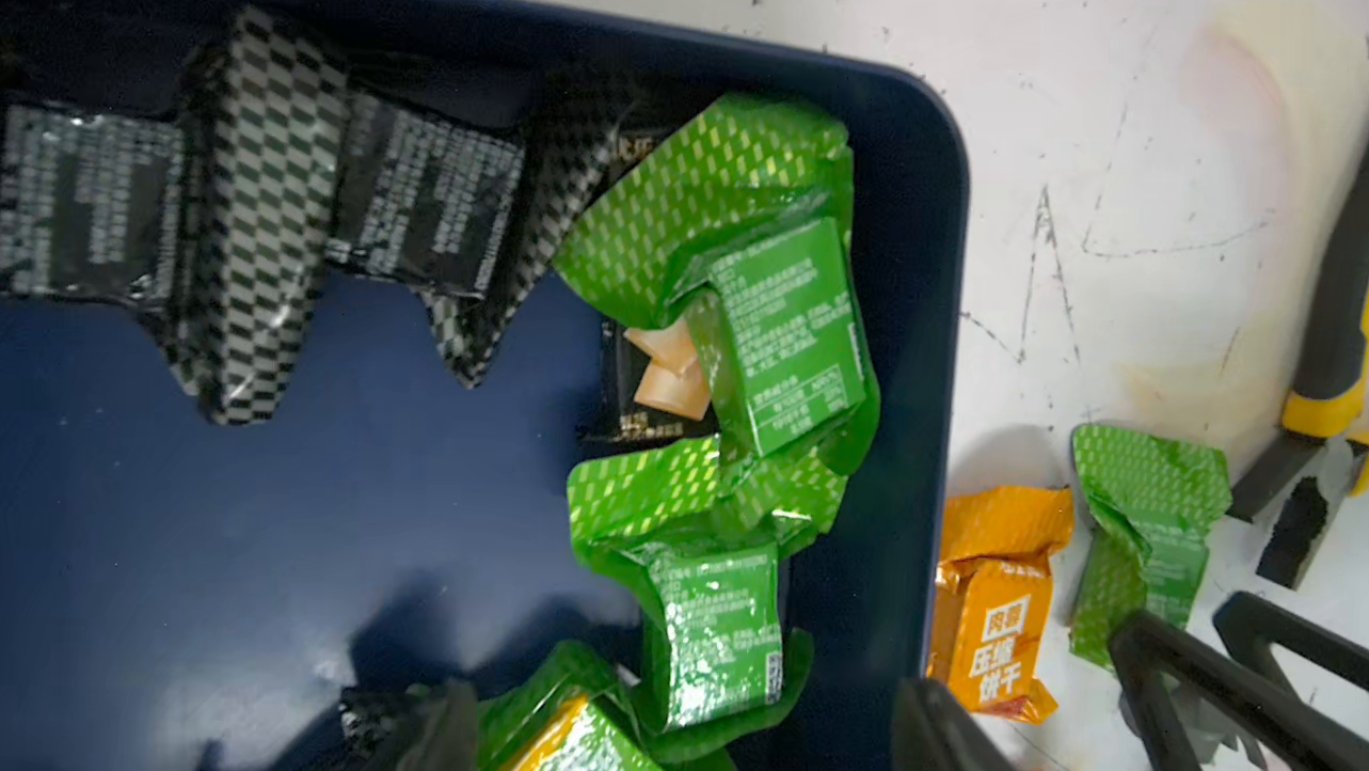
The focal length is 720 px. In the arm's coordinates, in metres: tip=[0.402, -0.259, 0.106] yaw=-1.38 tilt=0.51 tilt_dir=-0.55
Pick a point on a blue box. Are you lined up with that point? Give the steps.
Blue box: pixel (34, 604)
Spot straight below the gripper: (574, 530)
Error right in the picture ≈ -0.103 m
Error up in the picture ≈ -0.007 m
Picture right, in the arm's axes = (cos(yaw), sin(yaw)) = (cos(-1.38), sin(-1.38)) = (0.190, -0.982)
Picture up, in the arm's axes = (-sin(yaw), cos(yaw)) = (0.982, 0.190)
Move = error right · picture right + error up · picture up = -0.103 · (0.190, -0.982) + (-0.007) · (0.982, 0.190) = (-0.026, 0.100) m
New position = tip + move = (0.402, -0.259) + (-0.026, 0.100) = (0.376, -0.159) m
Length of the move = √((-0.026)² + 0.100²) = 0.103 m
Lined up (within 0.02 m)? 0.103 ≥ 0.02, so no
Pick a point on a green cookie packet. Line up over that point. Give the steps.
Green cookie packet: pixel (1159, 492)
Spot straight below the gripper: (574, 530)
Error right in the picture ≈ 0.201 m
Error up in the picture ≈ -0.019 m (as if seen from straight overhead; perspective puts the point's pixel above the landing spot)
Picture right, in the arm's axes = (cos(yaw), sin(yaw)) = (cos(-1.38), sin(-1.38)) = (0.190, -0.982)
Picture up, in the arm's axes = (-sin(yaw), cos(yaw)) = (0.982, 0.190)
Move = error right · picture right + error up · picture up = 0.201 · (0.190, -0.982) + (-0.019) · (0.982, 0.190) = (0.020, -0.201) m
New position = tip + move = (0.402, -0.259) + (0.020, -0.201) = (0.422, -0.460) m
Length of the move = √(0.020² + (-0.201)²) = 0.202 m
Lined up before moving (within 0.02 m)? 0.202 ≥ 0.02, so no
